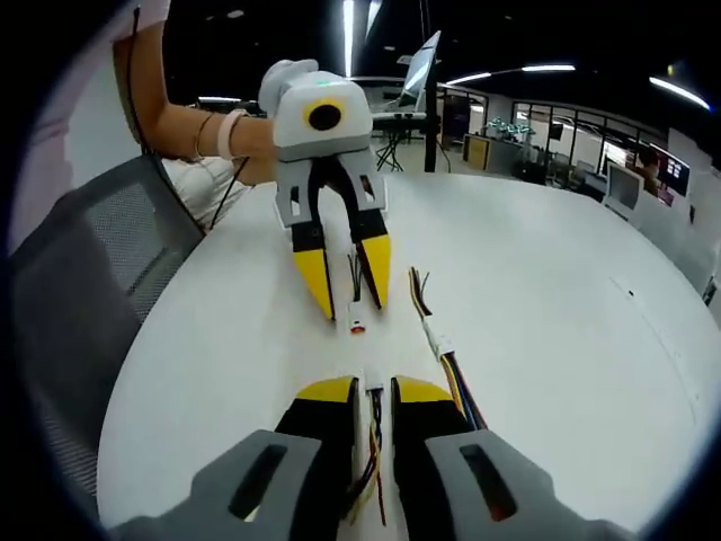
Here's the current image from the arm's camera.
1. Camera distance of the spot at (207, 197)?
That's 63.0 centimeters.
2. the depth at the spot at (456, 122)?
453.7 centimeters, roughly.
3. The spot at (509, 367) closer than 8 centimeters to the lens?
No
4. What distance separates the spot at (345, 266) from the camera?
That's 22.4 centimeters.
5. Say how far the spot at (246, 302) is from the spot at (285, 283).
I get 4.1 centimeters.
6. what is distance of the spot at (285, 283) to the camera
Roughly 20.6 centimeters.
